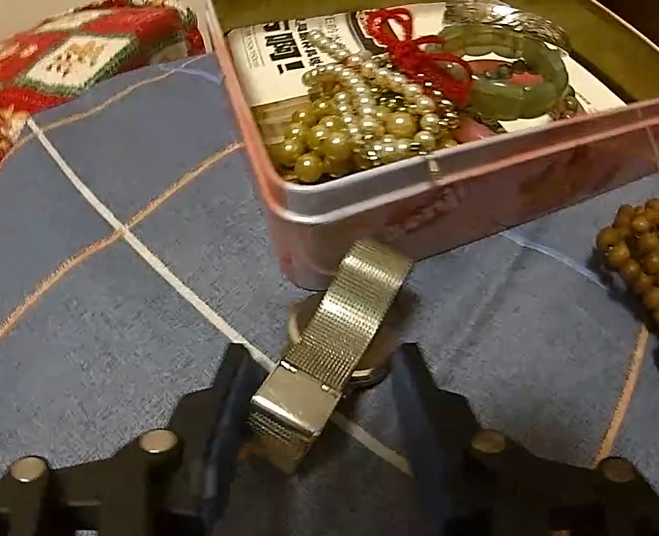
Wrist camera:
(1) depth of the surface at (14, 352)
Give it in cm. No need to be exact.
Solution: 12 centimeters.
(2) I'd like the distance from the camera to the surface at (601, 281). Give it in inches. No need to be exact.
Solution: 5 inches.
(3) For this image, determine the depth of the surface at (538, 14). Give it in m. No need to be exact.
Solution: 0.23 meters.
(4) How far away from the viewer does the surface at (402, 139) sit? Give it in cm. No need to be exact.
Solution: 14 centimeters.
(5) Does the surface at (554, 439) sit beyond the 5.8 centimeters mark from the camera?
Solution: Yes.
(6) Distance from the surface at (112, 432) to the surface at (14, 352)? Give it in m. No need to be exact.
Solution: 0.05 meters.
